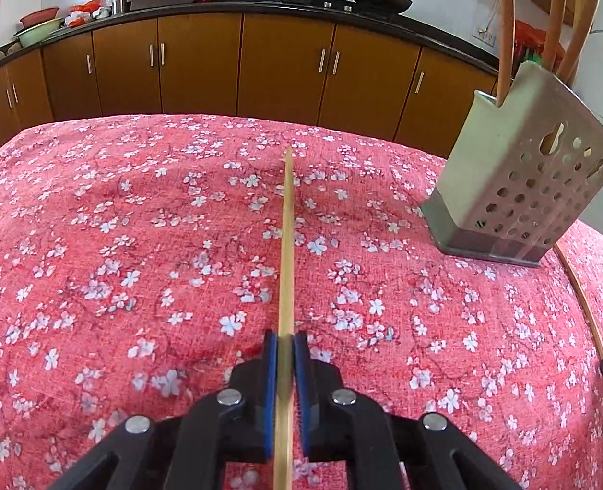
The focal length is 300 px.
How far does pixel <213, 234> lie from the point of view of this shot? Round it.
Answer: Measured from the camera, pixel <213, 234> is 0.16 metres away.
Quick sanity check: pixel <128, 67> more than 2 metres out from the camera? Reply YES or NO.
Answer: NO
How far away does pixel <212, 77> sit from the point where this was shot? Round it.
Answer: Pixel <212, 77> appears at a camera distance of 1.12 metres.
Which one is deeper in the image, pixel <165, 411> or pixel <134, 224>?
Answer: When pixel <134, 224> and pixel <165, 411> are compared by camera distance, the farther is pixel <134, 224>.
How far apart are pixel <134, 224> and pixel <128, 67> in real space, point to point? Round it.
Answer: The segment joining pixel <134, 224> and pixel <128, 67> has a length of 1.39 metres.
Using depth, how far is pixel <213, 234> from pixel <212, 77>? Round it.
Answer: The straight-line distance between pixel <213, 234> and pixel <212, 77> is 1.26 metres.
